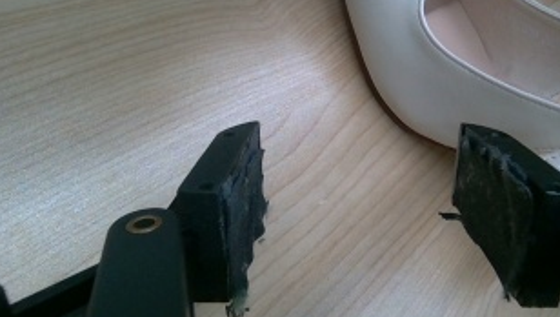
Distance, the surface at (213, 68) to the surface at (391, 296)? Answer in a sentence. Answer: The distance separating the surface at (213, 68) and the surface at (391, 296) is roughly 11.1 centimeters.
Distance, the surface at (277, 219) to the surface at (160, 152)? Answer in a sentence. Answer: The distance separating the surface at (277, 219) and the surface at (160, 152) is roughly 4.7 centimeters.
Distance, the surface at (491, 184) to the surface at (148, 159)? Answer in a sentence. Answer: The distance separating the surface at (491, 184) and the surface at (148, 159) is roughly 10.5 centimeters.
